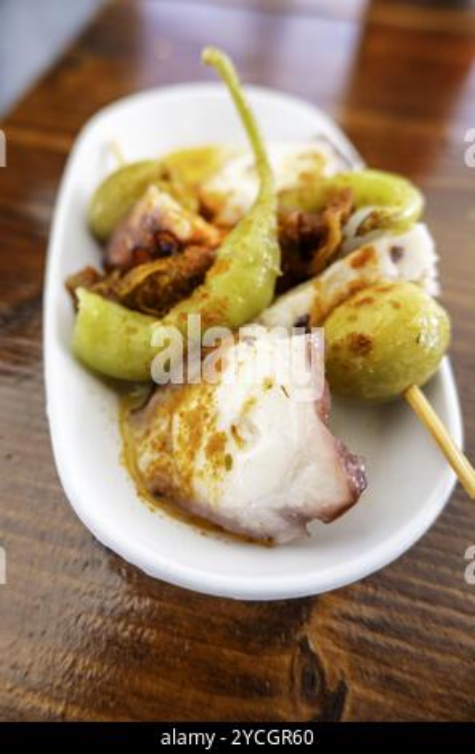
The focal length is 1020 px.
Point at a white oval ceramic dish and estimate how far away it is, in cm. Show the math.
Pixel: (93, 406)
Endpoints: (98, 113), (310, 589)
Size in pixels = √((310 - 98)² + (589 - 113)²) = 521 px
Actual size ≈ 12.3 cm
Distance from the camera = focal length × actual size / size in pixels = 1020 × 12.3 / 521 = 24.1 cm
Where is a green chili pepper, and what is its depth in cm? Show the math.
Pixel: (219, 289)
Endpoints: (116, 376), (270, 170)
Size in pixels = √((270 - 116)² + (376 - 170)²) = 257 px
Actual size ≈ 6.3 cm
Distance from the camera = focal length × actual size / size in pixels = 1020 × 6.3 / 257 = 25.0 cm
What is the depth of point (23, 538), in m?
0.247
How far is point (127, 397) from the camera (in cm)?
26.3
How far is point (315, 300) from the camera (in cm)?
25.5
